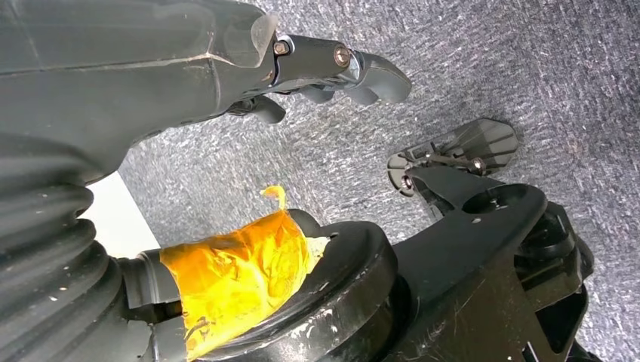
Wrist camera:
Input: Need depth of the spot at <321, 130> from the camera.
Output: Close to 91.9 cm.
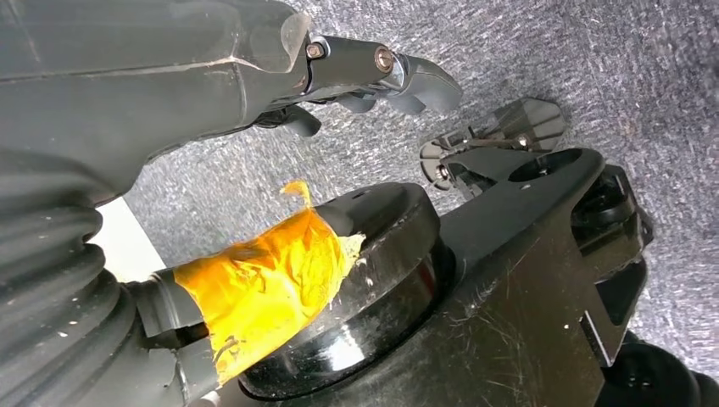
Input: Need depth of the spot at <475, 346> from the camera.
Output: Close to 15.2 cm.
